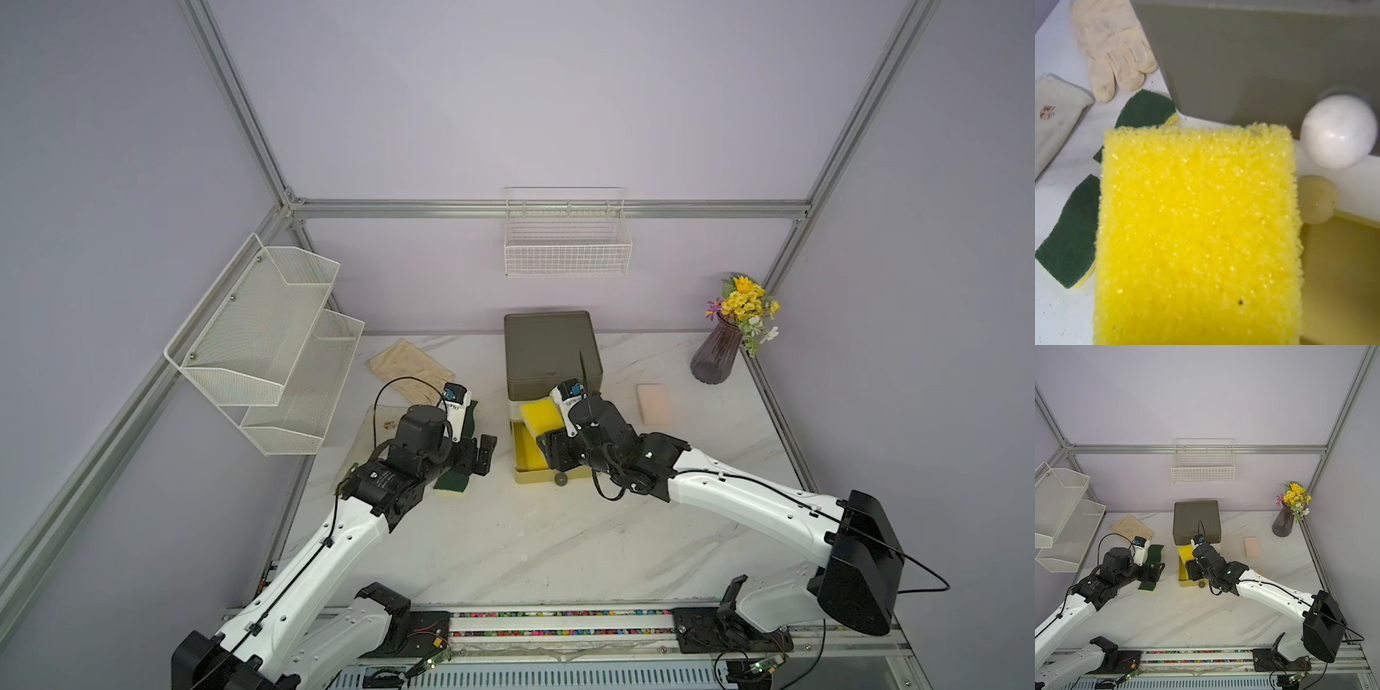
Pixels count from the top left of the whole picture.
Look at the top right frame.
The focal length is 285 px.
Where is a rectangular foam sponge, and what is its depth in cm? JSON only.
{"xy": [1196, 264], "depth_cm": 9.0}
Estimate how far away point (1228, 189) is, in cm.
9.4
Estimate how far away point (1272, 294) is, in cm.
8.4
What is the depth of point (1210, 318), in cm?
8.4
